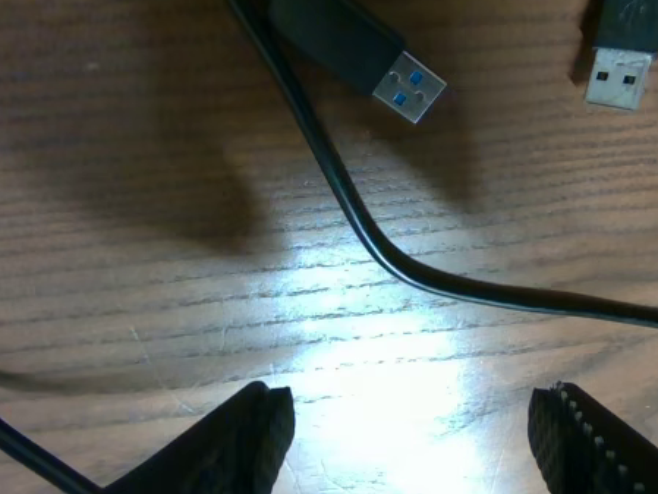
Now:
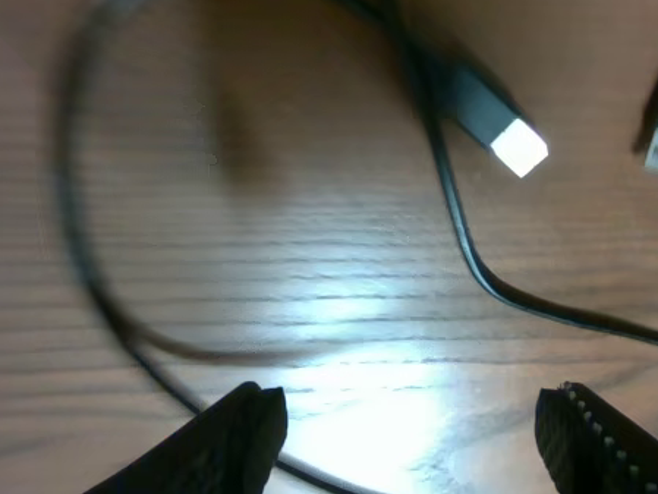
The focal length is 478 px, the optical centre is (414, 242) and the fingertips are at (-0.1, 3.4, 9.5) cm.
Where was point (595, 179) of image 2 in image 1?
[526, 122]
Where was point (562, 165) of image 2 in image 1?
[480, 107]
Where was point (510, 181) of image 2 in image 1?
[413, 135]
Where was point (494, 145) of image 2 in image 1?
[378, 87]
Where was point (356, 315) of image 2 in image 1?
[243, 320]
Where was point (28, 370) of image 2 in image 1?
out of view
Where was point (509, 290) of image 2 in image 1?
[432, 275]
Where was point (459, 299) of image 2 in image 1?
[370, 289]
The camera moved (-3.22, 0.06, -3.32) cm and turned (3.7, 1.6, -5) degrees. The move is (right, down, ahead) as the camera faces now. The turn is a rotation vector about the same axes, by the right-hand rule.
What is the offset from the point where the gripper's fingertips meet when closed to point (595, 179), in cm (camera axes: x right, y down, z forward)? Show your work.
In image 1: (526, 122)
Lens distortion: small
Without the rotation = (526, 122) rotated by (-3.7, -1.6, 5) degrees = (519, 164)
Shift in x = 519 - 595 = -76 px
Pixels from centre = 519 - 414 = 105 px
Depth = (focal length * move right - pixels from centre * move ahead) / shift = (478 * (-3.22) - 105 * (-3.32)) / (-76) = (-1539.16 - (-348.6)) / (-76) = -1190.56 / (-76) = 15.7 cm
Right of the camera = (x - centre x) * depth / focal length = (595 - 414) * 15.7 / 478 = 5.9 cm
Down from the camera = (y - centre y) * depth / focal length = (179 - 242) * 15.7 / 478 = -2.1 cm
From the fingertips = (right, down, depth) - fingertips = (5.9, -2.1, 15.7) - (-0.1, 3.4, 9.5) = (6.0, -5.5, 6.2) cm
If I closed now, would that point be between the fingertips? no
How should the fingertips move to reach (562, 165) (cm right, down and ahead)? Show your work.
In image 1: (480, 107)
Lens distortion: small
Without the rotation = (480, 107) rotated by (-3.7, -1.6, 5) degrees = (475, 146)
Shift in x = 475 - 562 = -87 px
Pixels from centre = 475 - 414 = 61 px
Depth = (focal length * move right - pixels from centre * move ahead) / shift = (478 * (-3.22) - 61 * (-3.32)) / (-87) = (-1539.16 - (-202.52)) / (-87) = -1336.64 / (-87) = 15.4 cm
Right of the camera = (x - centre x) * depth / focal length = (562 - 414) * 15.4 / 478 = 4.8 cm
Down from the camera = (y - centre y) * depth / focal length = (165 - 242) * 15.4 / 478 = -2.5 cm
From the fingertips = (right, down, depth) - fingertips = (4.8, -2.5, 15.4) - (-0.1, 3.4, 9.5) = (4.9, -5.9, 5.9) cm
If I closed now, would that point be between the fingertips? no
